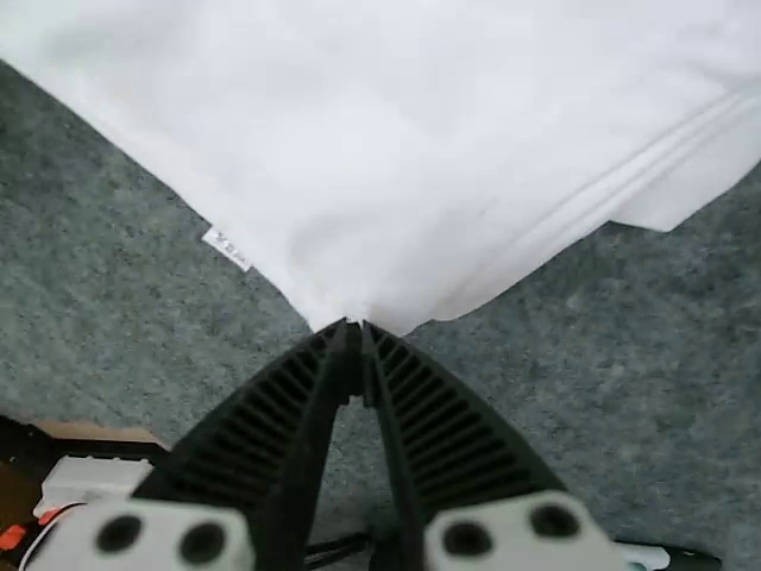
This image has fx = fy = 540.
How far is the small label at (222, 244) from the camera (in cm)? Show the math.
Physical size ≈ 1.7 cm
Edges: (207, 232), (250, 265)
Size in pixels = √((250 - 207)² + (265 - 232)²) = 54 px
Depth = focal length × physical size / size in pixels = 540 × 1.7 / 54 = 17.0 cm
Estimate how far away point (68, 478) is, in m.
0.262
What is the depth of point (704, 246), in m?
0.147
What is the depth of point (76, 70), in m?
0.147
